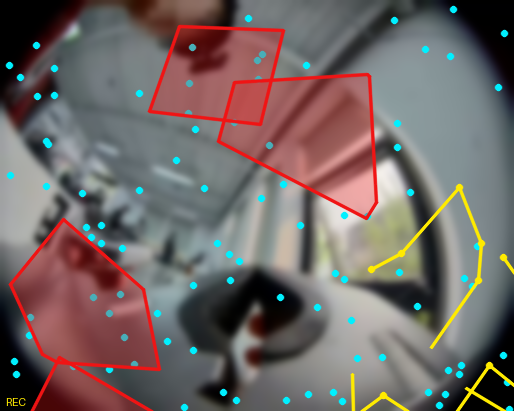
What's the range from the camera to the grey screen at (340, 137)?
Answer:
75.6 cm.
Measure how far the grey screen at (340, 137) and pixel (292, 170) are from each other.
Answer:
49.2 cm.
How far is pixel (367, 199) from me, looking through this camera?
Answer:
65.1 cm.
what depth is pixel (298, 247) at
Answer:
78.0 cm.
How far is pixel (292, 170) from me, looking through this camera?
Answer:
103.0 cm.
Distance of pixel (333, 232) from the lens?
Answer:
87.6 cm.
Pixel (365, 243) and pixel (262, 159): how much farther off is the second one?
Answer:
126.8 cm.
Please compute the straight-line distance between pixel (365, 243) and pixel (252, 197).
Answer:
150.9 cm.
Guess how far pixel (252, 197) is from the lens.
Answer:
185.5 cm.
